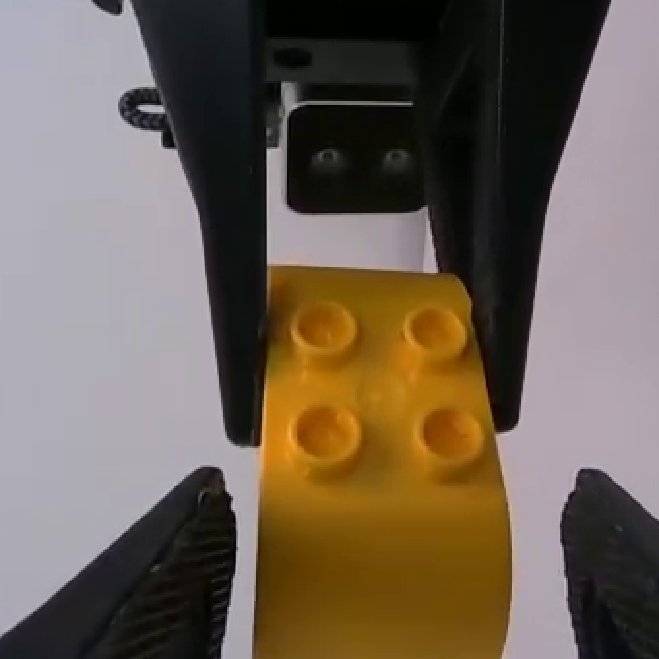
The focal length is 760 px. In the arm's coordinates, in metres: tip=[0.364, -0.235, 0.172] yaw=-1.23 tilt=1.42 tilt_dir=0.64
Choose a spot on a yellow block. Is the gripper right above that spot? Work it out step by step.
Yellow block: pixel (384, 586)
Where the gripper would land: (394, 510)
Offset right in the image: about -0.003 m
Offset up in the image: about -0.008 m
Image right, in the arm's axes = (cos(yaw), sin(yaw)) = (cos(-1.23), sin(-1.23)) = (0.334, -0.942)
Image up, in the arm's axes = (-sin(yaw), cos(yaw)) = (0.942, 0.334)
Move = offset right * image right + offset up * image up = -0.003 * (0.334, -0.942) + (-0.008) * (0.942, 0.334) = (-0.009, 0.000) m
Goal = tip + move = (0.364, -0.235) + (-0.009, 0.000) = (0.355, -0.235) m
Distance to move = sqrt((-0.009)^2 + 0.000^2) = 0.009 m
Lined up (within 0.02 m)? 0.009 < 0.02, so yes
